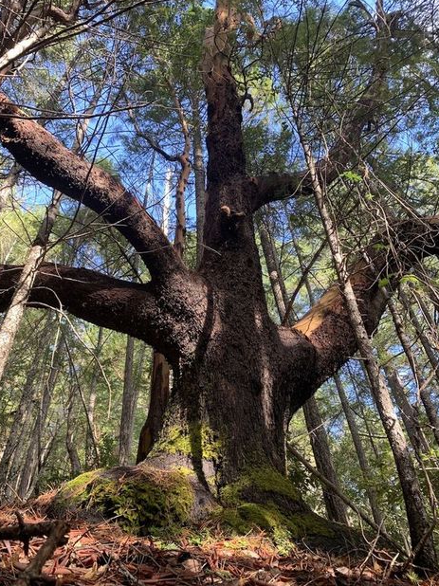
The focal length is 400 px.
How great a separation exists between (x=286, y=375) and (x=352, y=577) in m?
2.19

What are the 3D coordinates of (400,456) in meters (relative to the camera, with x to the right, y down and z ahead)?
(1.17, 1.05, 2.56)

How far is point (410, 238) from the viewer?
4479 millimetres

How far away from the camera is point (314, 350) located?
440 cm

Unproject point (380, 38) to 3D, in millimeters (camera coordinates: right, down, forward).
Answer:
(1892, -2988, 4685)

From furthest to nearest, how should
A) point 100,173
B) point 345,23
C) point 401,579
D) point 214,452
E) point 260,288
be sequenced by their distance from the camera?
point 345,23 > point 260,288 > point 100,173 > point 214,452 > point 401,579

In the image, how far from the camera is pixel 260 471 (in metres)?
3.25

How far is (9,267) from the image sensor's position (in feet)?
12.5

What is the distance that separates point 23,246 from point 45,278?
16118 mm

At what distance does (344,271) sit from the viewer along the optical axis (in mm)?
3270

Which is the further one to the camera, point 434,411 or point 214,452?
point 434,411

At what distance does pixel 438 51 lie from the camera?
6854mm

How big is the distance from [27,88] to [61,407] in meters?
22.4

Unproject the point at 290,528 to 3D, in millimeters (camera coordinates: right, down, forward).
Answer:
(500, 1657, 2787)

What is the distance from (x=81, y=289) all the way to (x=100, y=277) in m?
0.25

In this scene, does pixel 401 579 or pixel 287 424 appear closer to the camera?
pixel 401 579

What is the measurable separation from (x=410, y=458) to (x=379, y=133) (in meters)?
4.89

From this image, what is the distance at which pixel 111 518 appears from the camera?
8.20 ft

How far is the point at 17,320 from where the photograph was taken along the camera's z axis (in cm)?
352

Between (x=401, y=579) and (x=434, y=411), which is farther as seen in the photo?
(x=434, y=411)

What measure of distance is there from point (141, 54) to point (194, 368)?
3762 millimetres

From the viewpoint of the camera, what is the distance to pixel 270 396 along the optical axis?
3860 mm

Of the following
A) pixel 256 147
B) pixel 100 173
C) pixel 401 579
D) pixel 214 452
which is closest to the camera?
pixel 401 579
